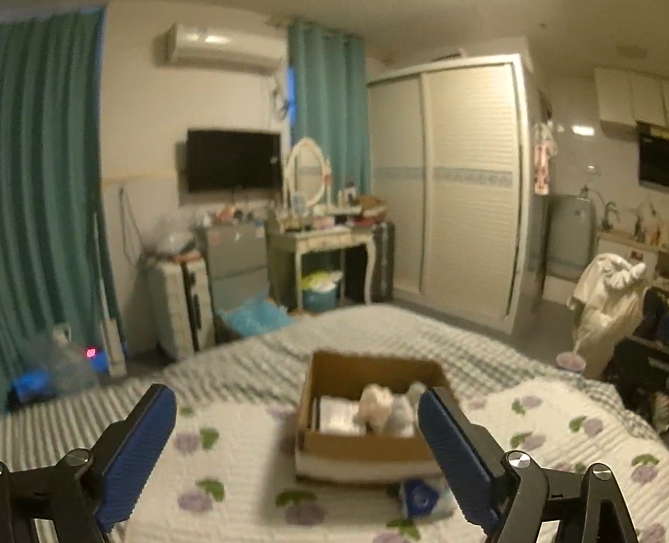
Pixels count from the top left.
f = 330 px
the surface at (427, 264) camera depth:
2792 mm
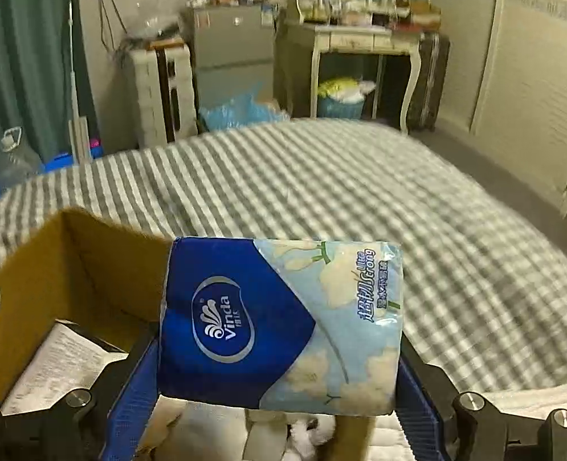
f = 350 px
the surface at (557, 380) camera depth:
225 mm
